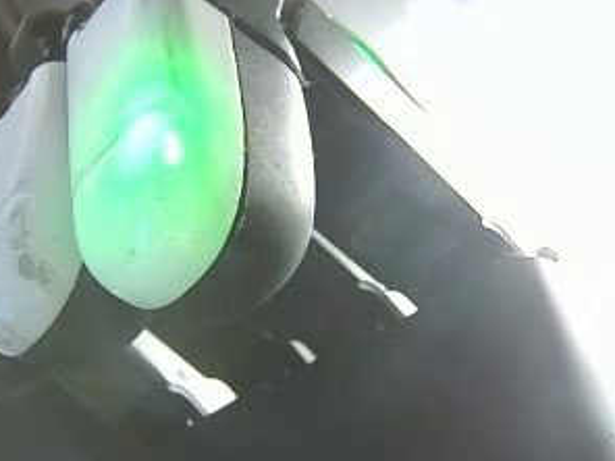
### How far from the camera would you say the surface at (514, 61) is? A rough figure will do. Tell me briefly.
The surface at (514, 61) lies at roughly 0.51 m from the camera.

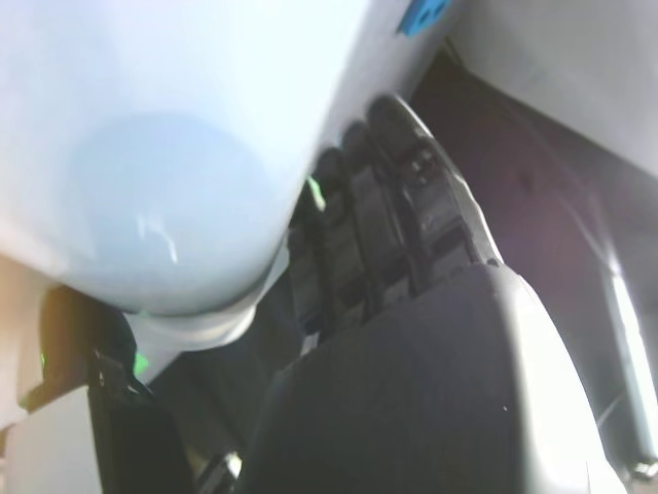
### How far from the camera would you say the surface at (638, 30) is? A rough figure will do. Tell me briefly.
The surface at (638, 30) lies at roughly 0.28 m from the camera.

